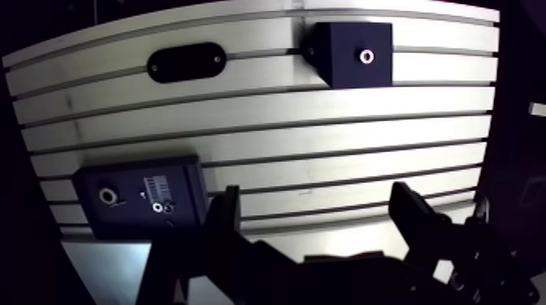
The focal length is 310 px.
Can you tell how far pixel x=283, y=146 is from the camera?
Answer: Looks like 44.0cm.
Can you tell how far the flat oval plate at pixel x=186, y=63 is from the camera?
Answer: Looks like 37.3cm.
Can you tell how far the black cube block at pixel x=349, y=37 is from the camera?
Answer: Looks like 31.0cm.
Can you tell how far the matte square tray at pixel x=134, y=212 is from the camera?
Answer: Looks like 47.1cm.
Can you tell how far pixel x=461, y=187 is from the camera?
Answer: Looks like 48.3cm.
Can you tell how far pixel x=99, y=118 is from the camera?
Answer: Looks like 41.0cm.
